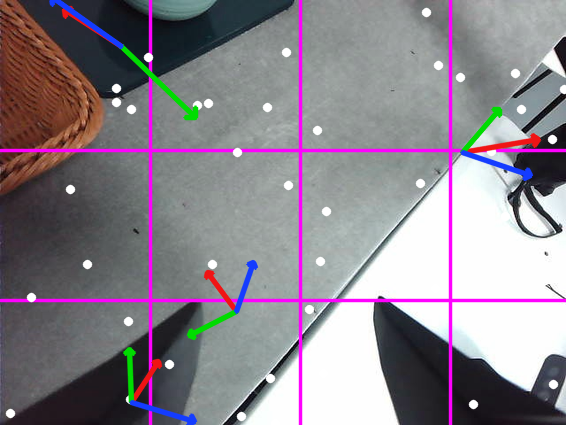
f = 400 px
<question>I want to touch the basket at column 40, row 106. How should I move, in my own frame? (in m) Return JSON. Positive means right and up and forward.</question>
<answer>{"right_m": -0.187, "up_m": 0.040, "forward_m": 0.205}</answer>
